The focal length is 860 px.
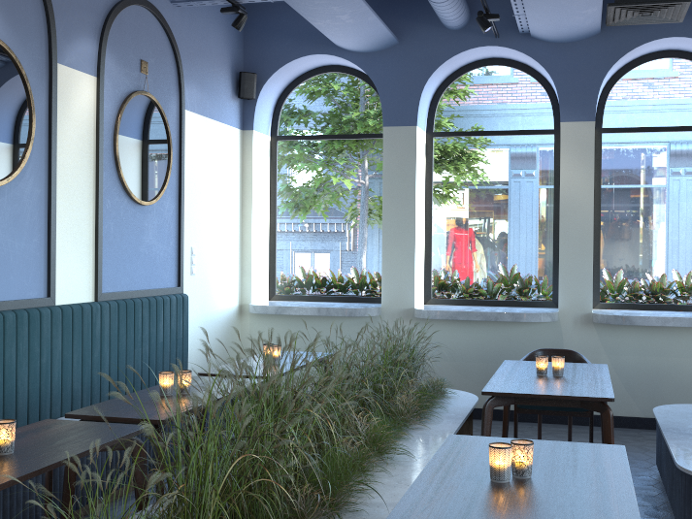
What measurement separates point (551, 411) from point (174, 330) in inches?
117

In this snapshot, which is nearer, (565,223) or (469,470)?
(469,470)

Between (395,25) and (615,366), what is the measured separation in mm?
3675

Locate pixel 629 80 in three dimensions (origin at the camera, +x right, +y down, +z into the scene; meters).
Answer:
(2.62, -1.66, 7.90)

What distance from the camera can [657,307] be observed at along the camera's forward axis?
25.7ft

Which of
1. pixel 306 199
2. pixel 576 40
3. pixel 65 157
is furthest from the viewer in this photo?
pixel 306 199

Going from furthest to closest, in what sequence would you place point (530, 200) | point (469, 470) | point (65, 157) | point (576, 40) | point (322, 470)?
point (530, 200) → point (576, 40) → point (65, 157) → point (322, 470) → point (469, 470)

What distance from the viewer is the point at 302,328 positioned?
824cm

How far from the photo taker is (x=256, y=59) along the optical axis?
329 inches

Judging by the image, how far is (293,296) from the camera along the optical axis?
877cm

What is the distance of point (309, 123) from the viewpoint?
8.74 metres

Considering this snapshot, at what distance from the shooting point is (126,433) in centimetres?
355

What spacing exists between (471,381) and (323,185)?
2469 millimetres

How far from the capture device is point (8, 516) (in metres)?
4.17

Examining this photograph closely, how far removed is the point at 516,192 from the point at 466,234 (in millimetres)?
624

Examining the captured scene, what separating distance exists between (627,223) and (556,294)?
92 centimetres

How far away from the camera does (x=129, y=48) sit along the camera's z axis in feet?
20.7

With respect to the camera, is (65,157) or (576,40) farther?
(576,40)

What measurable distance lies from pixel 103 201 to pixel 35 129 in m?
0.86

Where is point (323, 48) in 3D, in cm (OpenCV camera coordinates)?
(-21, -201, 818)

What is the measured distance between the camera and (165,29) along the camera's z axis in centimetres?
681

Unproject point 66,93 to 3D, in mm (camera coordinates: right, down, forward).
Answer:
(-1793, -1065, 5560)

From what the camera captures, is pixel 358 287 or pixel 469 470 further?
pixel 358 287
